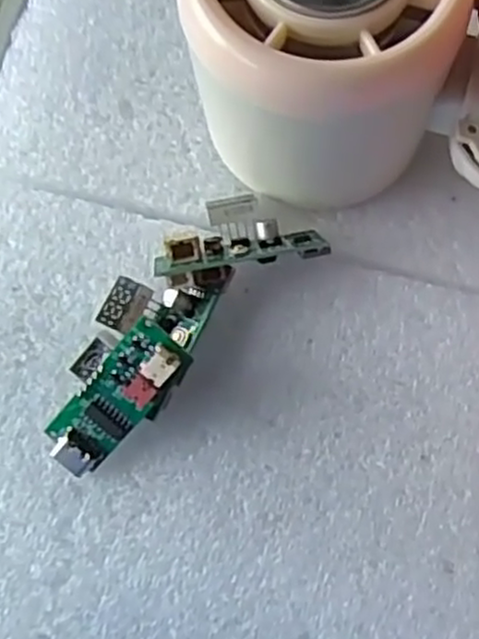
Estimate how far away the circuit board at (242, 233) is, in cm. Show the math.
Edges: (154, 275), (327, 241)
True size ~ 4.1 cm
Apparent size = sqrt((327 - 154)**2 + (275 - 241)**2) = 176 px
Focal length ~ 720 px
Distance from the camera = focal length * true size / apparent size = 720 * 4.1 / 176 = 16.8 cm
